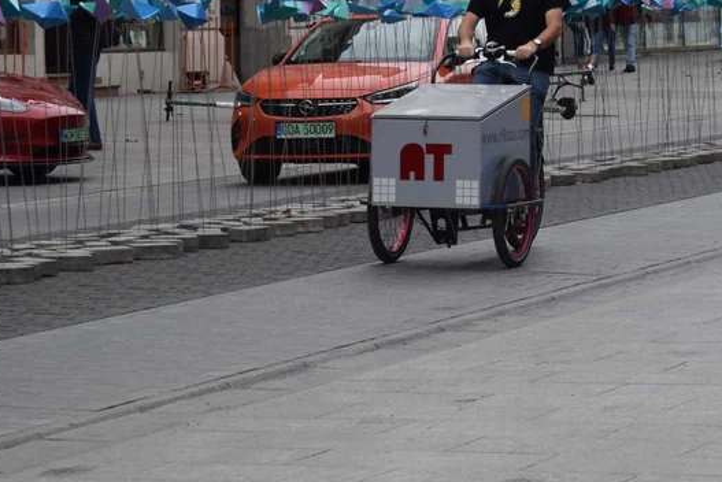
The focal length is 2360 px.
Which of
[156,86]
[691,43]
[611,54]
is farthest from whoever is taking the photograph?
[611,54]

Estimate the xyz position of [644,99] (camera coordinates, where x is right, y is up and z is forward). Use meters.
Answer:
(3.52, 1.76, 29.18)

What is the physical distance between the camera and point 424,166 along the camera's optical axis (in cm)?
1275

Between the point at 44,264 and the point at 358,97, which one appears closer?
the point at 44,264

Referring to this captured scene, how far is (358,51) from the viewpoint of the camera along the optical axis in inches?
793

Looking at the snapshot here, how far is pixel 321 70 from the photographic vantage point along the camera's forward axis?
19565 millimetres

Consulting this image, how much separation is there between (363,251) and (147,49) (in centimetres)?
684

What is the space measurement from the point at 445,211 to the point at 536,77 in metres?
1.21

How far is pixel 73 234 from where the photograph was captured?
1467 cm

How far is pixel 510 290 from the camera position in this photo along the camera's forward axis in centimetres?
1200

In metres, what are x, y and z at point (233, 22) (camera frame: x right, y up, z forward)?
(-1.19, 2.04, 22.03)

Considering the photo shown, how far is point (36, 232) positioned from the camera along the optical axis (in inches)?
596

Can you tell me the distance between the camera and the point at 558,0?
13.5 m

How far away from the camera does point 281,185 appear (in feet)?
62.8

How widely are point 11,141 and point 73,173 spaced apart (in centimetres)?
186

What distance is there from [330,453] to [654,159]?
1318 centimetres

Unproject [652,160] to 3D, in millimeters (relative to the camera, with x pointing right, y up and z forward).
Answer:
(2529, 694, 20406)

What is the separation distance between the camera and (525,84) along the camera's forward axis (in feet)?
43.5

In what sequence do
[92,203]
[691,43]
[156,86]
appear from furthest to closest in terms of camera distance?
1. [691,43]
2. [156,86]
3. [92,203]

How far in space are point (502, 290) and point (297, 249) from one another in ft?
8.19

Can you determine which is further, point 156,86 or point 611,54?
point 611,54

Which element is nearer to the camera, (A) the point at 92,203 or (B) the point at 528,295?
(B) the point at 528,295

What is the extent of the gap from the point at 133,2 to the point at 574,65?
1378cm
